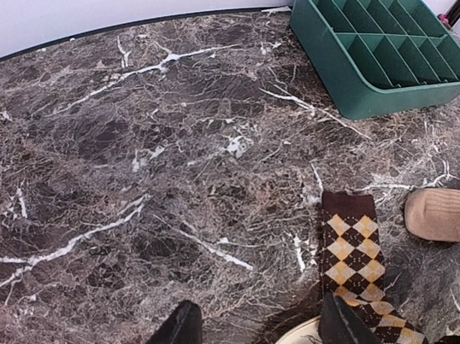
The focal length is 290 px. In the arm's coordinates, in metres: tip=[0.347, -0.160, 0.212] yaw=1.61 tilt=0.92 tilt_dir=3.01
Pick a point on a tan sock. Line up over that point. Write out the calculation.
Tan sock: pixel (439, 214)
Spot straight below the gripper: (216, 303)
Gap right in the image ≈ 0.295 m
Gap up in the image ≈ 0.091 m
Image right, in the arm's axes = (cos(yaw), sin(yaw)) = (cos(1.61), sin(1.61)) = (-0.039, 0.999)
Image up, in the arm's axes = (-sin(yaw), cos(yaw)) = (-0.999, -0.039)
Move = gap right × image right + gap up × image up = 0.295 × (-0.039, 0.999) + 0.091 × (-0.999, -0.039) = (-0.102, 0.291) m
New position = tip + move = (0.347, -0.160) + (-0.102, 0.291) = (0.245, 0.131) m
Distance to move = √((-0.102)² + 0.291²) = 0.308 m
Already lined up (within 0.02 m)? 0.308 ≥ 0.02, so no
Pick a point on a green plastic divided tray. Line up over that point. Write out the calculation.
Green plastic divided tray: pixel (385, 57)
Spot straight below the gripper: (216, 303)
Gap right in the image ≈ 0.244 m
Gap up in the image ≈ 0.337 m
Image right, in the arm's axes = (cos(yaw), sin(yaw)) = (cos(1.61), sin(1.61)) = (-0.039, 0.999)
Image up, in the arm's axes = (-sin(yaw), cos(yaw)) = (-0.999, -0.039)
Move = gap right × image right + gap up × image up = 0.244 × (-0.039, 0.999) + 0.337 × (-0.999, -0.039) = (-0.346, 0.231) m
New position = tip + move = (0.347, -0.160) + (-0.346, 0.231) = (0.001, 0.071) m
Distance to move = √((-0.346)² + 0.231²) = 0.416 m
Already lined up (within 0.02 m)? 0.416 ≥ 0.02, so no
